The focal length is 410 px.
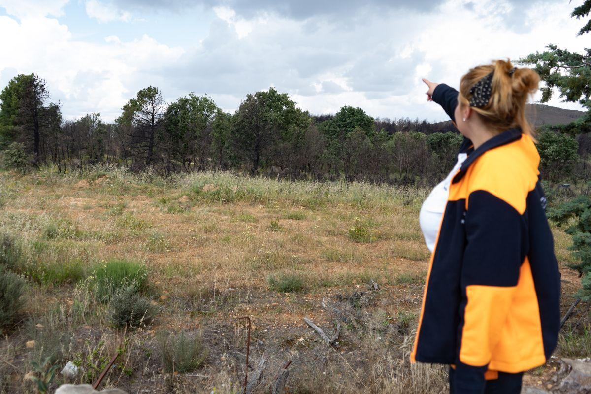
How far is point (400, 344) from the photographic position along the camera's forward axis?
3.80m

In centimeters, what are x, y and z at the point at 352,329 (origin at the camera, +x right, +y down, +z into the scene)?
(57, 132, 414)

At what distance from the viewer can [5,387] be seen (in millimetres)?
2721

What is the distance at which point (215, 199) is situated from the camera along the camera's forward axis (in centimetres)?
1246

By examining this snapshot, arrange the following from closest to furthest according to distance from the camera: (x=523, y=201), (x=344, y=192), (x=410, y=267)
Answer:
(x=523, y=201)
(x=410, y=267)
(x=344, y=192)

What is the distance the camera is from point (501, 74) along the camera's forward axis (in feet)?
4.67

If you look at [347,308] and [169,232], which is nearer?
[347,308]

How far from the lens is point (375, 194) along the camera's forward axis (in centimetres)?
1316

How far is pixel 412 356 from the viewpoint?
1.66 m

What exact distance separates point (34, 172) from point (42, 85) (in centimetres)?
489

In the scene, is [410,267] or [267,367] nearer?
[267,367]

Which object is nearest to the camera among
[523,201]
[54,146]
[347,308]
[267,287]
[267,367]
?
[523,201]

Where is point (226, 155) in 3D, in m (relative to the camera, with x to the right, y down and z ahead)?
(-4.12, -2.47, 24.81)

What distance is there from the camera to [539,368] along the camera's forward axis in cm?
312

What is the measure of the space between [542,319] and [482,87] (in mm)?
866

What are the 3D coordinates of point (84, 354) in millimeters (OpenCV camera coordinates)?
(-1652, 1232, 3236)

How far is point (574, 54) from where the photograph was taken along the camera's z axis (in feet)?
14.8

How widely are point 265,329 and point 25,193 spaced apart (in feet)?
35.0

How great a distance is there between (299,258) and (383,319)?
103 inches

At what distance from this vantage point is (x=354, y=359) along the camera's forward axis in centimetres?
351

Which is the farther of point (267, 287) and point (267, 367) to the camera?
point (267, 287)

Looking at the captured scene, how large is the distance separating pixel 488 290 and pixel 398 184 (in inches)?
601

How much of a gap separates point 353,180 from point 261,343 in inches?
511
